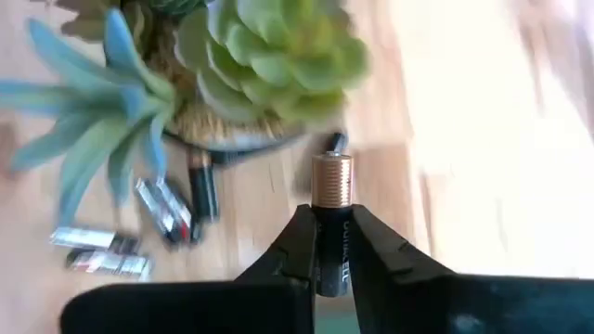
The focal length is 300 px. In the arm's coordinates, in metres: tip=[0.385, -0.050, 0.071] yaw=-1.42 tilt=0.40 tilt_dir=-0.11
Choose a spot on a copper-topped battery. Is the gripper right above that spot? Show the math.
Copper-topped battery: at (332, 215)
Going straight down, the gripper lands at: (304, 201)
Offset right in the picture: about -0.003 m
Offset up in the picture: about 0.003 m
Picture right, in the arm's axes = (cos(yaw), sin(yaw)) = (cos(-1.42), sin(-1.42)) = (0.150, -0.989)
Picture up, in the arm's axes = (-sin(yaw), cos(yaw)) = (0.989, 0.150)
Move = offset right * picture right + offset up * picture up = -0.003 * (0.150, -0.989) + 0.003 * (0.989, 0.150) = (0.003, 0.003) m
Target = tip + move = (0.385, -0.050) + (0.003, 0.003) = (0.388, -0.047) m
Length of the move = sqrt(0.003^2 + 0.003^2) = 0.004 m
Lined up (within 0.02 m)? 0.004 < 0.02, so yes
